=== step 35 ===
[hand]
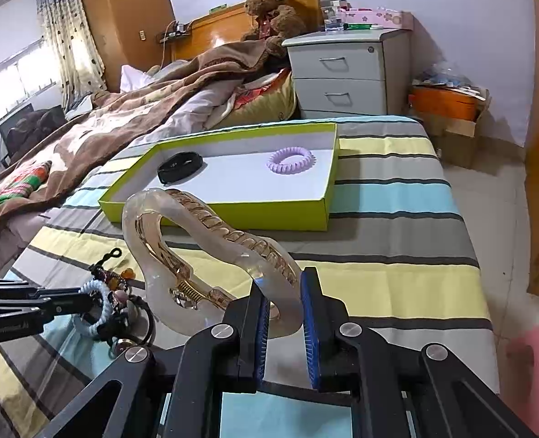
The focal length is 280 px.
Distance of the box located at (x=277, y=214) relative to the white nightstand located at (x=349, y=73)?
About 87.2 centimeters.
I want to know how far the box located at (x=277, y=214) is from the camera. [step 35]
About 23.1 centimeters.
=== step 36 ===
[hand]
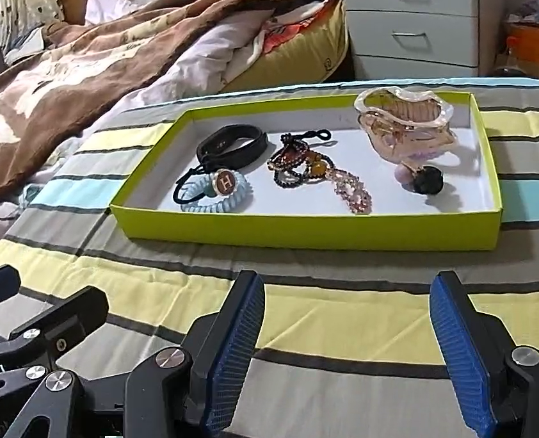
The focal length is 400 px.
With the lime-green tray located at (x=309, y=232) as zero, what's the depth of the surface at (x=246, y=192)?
About 7.3 centimeters.
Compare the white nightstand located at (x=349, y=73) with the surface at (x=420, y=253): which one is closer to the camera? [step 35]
The surface at (x=420, y=253).
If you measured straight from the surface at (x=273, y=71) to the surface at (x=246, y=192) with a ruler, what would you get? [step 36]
About 71.1 centimeters.
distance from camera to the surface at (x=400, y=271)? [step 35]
About 18.2 centimeters.
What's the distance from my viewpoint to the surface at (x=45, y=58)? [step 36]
About 156.1 centimeters.
